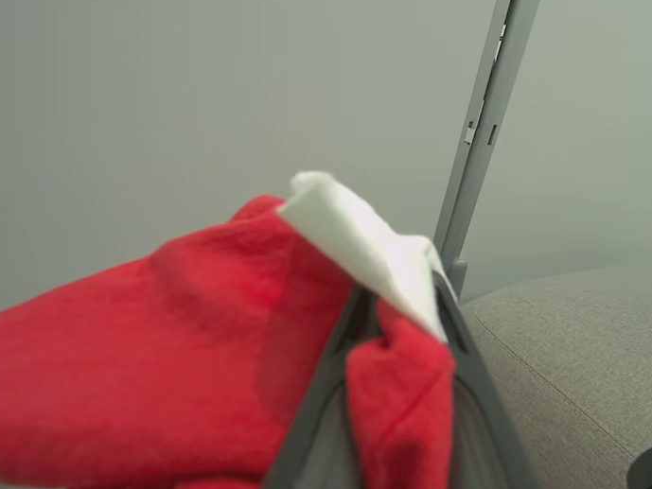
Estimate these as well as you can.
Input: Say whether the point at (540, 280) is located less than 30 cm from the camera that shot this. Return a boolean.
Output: false
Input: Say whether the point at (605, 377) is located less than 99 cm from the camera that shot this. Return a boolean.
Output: true
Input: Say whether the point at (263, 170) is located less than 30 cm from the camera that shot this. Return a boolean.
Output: false
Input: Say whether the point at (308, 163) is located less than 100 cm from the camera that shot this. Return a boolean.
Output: true
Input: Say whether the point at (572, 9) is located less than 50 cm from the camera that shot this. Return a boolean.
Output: false
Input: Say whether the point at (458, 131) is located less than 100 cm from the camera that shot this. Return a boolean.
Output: true
